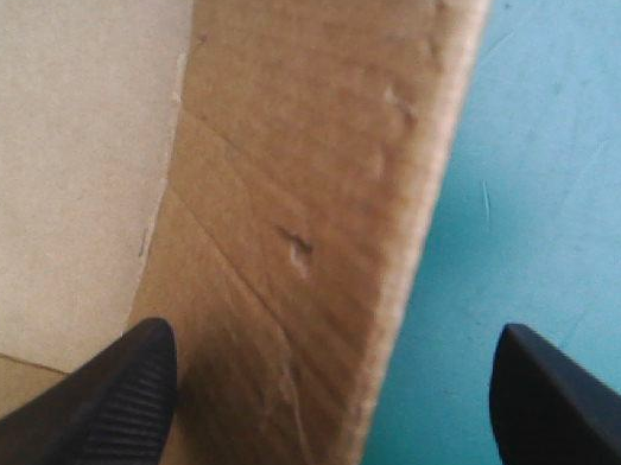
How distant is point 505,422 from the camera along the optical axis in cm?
11.3

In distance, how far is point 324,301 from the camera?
0.09m

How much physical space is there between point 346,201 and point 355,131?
0.40 inches

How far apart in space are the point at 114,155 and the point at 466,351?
12.5 cm

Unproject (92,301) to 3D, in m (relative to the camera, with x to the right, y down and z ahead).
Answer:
(-0.071, 0.023, 0.196)

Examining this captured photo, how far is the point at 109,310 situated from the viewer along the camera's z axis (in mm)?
196

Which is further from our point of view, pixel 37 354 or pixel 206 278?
pixel 37 354

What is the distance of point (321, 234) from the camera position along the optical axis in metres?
0.09

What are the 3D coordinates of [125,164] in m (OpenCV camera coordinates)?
(-0.057, -0.021, 0.184)

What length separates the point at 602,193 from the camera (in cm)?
16.8

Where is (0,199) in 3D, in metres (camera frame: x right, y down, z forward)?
(-0.099, -0.011, 0.192)

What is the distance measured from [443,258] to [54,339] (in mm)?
131

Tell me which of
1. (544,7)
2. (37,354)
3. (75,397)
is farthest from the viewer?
(37,354)

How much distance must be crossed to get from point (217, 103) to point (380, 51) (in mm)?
68

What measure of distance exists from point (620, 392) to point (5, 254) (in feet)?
0.65

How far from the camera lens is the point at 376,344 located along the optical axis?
78 millimetres

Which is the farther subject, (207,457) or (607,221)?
(607,221)

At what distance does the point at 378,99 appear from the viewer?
3.18 inches

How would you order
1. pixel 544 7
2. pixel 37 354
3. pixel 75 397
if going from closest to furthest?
1. pixel 75 397
2. pixel 544 7
3. pixel 37 354

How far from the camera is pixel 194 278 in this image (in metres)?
0.14

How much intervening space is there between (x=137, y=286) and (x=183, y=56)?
0.07 metres

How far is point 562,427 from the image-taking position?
0.298 feet
